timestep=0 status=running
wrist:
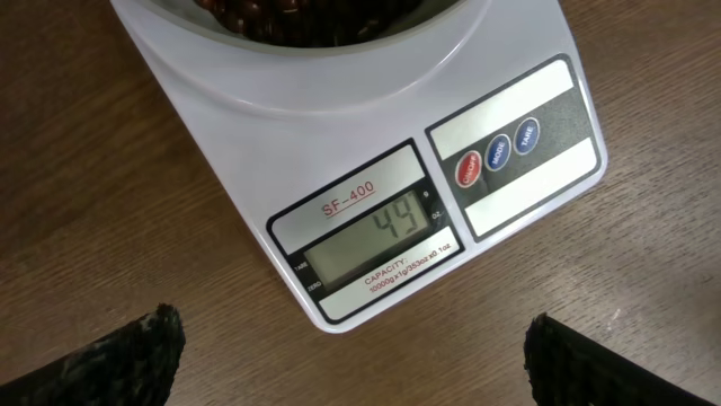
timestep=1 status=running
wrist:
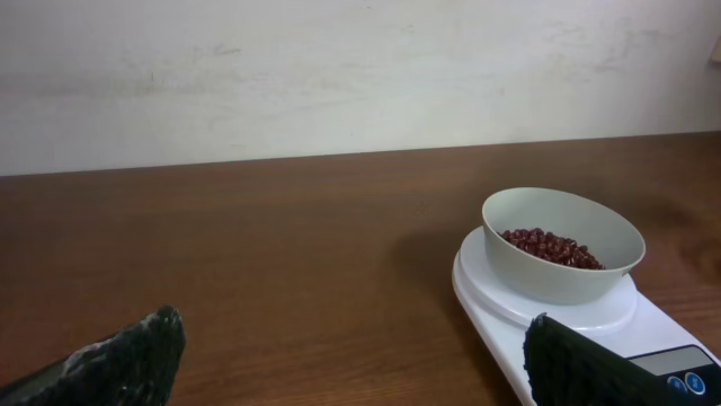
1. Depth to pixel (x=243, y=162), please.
58.7cm
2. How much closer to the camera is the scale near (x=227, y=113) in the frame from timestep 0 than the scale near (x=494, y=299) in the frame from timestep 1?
15.2cm
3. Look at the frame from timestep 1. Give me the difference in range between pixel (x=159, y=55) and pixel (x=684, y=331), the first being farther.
22.7cm
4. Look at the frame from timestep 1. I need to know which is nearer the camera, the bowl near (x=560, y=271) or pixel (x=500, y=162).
the bowl near (x=560, y=271)
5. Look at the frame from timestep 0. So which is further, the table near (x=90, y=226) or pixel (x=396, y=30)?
the table near (x=90, y=226)
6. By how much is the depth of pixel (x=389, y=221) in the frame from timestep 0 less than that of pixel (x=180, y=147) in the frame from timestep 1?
41.6cm
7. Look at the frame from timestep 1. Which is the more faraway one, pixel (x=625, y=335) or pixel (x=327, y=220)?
pixel (x=327, y=220)
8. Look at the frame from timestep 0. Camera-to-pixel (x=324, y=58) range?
11.9cm
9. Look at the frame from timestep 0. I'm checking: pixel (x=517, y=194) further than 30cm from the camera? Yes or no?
no
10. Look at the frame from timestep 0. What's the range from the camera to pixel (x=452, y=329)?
18.3cm
